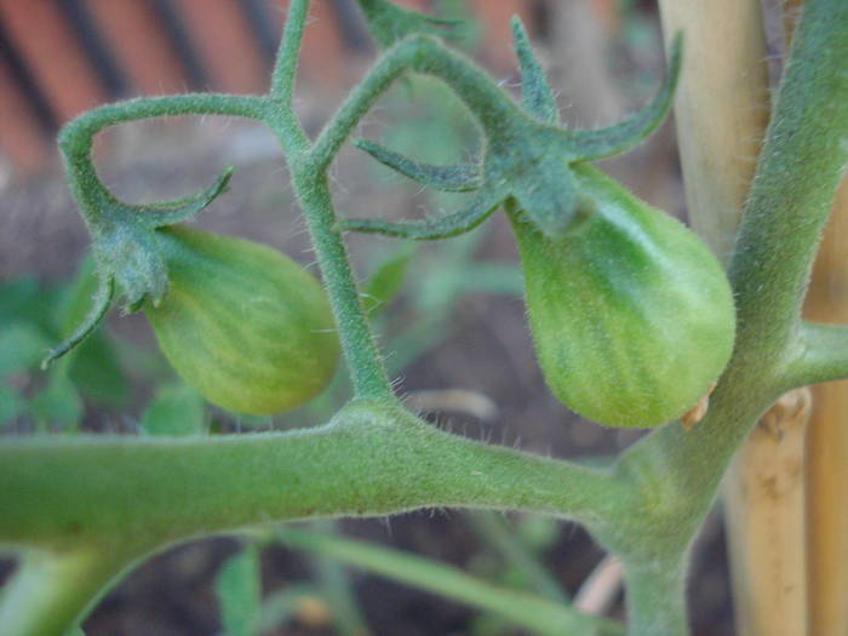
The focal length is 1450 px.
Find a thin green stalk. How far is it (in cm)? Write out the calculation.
Position in the image: (341, 287)
Edges: (294, 161), (377, 396)
Span in the image = sqrt((377 - 294)**2 + (396 - 161)**2) = 249 px
True span ~ 2.6 cm
Depth = focal length * true span / span in the image = 1450 * 2.6 / 249 = 15.1 cm
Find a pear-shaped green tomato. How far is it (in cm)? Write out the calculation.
Position in the image: (625, 308)
Edges: (574, 167), (671, 419)
Span in the image = sqrt((671 - 574)**2 + (419 - 167)**2) = 270 px
True span ~ 2.8 cm
Depth = focal length * true span / span in the image = 1450 * 2.8 / 270 = 15.0 cm
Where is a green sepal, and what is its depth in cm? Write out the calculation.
Position in the image: (430, 224)
Edges: (337, 228), (497, 206)
Span in the image = sqrt((497 - 337)**2 + (228 - 206)**2) = 162 px
True span ~ 1.6 cm
Depth = focal length * true span / span in the image = 1450 * 1.6 / 162 = 14.3 cm
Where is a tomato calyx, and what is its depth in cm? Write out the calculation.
Position in the image: (521, 159)
Edges: (339, 229), (674, 91)
Span in the image = sqrt((674 - 339)**2 + (229 - 91)**2) = 362 px
True span ~ 3.5 cm
Depth = focal length * true span / span in the image = 1450 * 3.5 / 362 = 14.0 cm
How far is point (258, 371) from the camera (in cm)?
17.1
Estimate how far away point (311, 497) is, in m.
0.14
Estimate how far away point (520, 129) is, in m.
0.14
